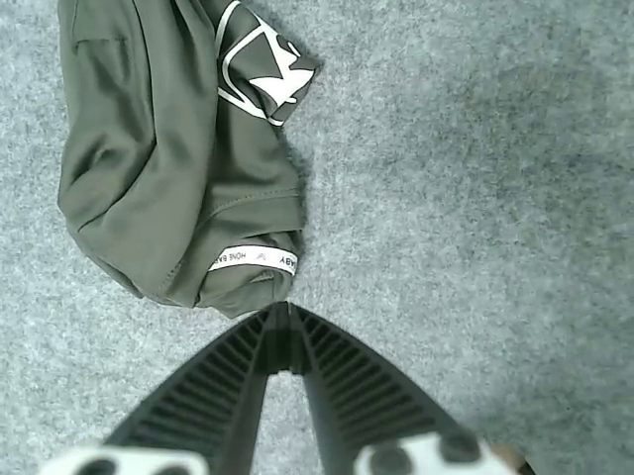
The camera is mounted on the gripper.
- Depth of the olive shirt near (169, 168) from the viewer? No need to be exact. Reply in plain English.
- The camera is separated from the olive shirt near (169, 168) by 0.21 m.
- Compared with the spot at pixel (46, 324), is the spot at pixel (498, 247) farther from the camera? True or false?
- False.
- Could you estimate how far the spot at pixel (349, 23) is from the camera? No need to be exact. Reply in plain English.
- The depth at the spot at pixel (349, 23) is 0.23 m.
